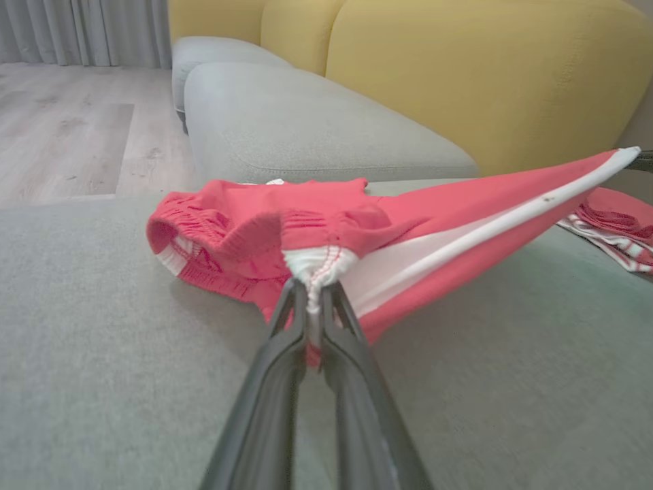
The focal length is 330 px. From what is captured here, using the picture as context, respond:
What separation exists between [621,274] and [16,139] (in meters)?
1.89

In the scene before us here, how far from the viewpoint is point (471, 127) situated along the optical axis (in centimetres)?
81.6

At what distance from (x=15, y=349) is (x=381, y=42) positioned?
1272mm

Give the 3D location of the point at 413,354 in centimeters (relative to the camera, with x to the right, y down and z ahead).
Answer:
(5.3, 6.7, 20.2)

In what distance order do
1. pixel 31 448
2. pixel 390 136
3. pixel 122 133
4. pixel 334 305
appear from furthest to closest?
1. pixel 122 133
2. pixel 390 136
3. pixel 31 448
4. pixel 334 305

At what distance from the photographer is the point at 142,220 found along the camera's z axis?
0.29 metres

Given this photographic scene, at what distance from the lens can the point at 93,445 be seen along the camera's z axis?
135 mm

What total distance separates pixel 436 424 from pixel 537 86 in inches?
29.48

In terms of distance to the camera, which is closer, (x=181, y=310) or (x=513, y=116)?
(x=181, y=310)

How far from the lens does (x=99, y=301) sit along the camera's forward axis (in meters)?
0.20

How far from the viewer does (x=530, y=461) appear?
162 millimetres

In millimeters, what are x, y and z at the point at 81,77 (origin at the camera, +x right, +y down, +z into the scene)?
(-1754, -1201, 2298)

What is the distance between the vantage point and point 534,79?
0.68 metres

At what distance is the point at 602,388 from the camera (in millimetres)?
205

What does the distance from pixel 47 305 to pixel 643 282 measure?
490 mm

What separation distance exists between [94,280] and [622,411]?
343 mm

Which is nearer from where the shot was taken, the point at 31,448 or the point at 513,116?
the point at 31,448

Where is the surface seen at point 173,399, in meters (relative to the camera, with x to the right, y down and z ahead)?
(-0.076, 0.077, 0.158)

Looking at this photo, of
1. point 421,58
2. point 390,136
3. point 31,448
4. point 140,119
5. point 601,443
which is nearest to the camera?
point 31,448

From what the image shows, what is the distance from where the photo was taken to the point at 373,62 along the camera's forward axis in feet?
3.88

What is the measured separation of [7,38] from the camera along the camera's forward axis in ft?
7.92

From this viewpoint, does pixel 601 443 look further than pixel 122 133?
No

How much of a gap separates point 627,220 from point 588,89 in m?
0.46
